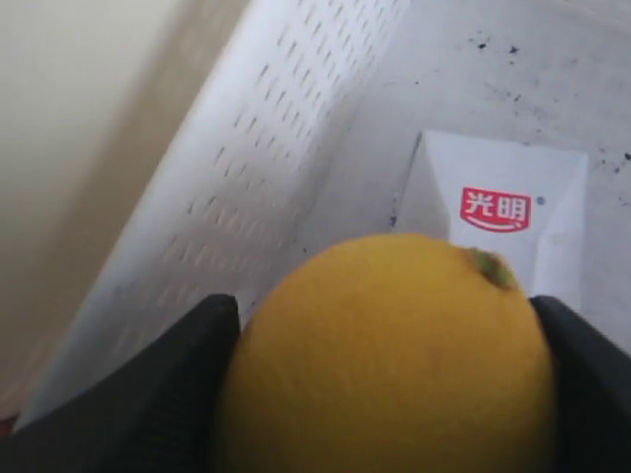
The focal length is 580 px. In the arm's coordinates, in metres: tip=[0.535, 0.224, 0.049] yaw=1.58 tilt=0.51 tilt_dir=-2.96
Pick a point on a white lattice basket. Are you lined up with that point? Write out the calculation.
White lattice basket: at (568, 31)
Where the gripper would land: (385, 339)
Offset right in the image ≈ 0.057 m
Offset up in the image ≈ 0.094 m
Image right, in the arm's axes = (cos(yaw), sin(yaw)) = (cos(1.58), sin(1.58)) = (-0.009, 1.000)
Image up, in the arm's axes = (-sin(yaw), cos(yaw)) = (-1.000, -0.009)
Move = offset right × image right + offset up × image up = 0.057 × (-0.009, 1.000) + 0.094 × (-1.000, -0.009) = (-0.095, 0.056) m
Target = tip + move = (0.535, 0.224) + (-0.095, 0.056) = (0.440, 0.280) m
Distance to move = √((-0.095)² + 0.056²) = 0.110 m
Lined up (within 0.02 m)? 0.110 ≥ 0.02, so no
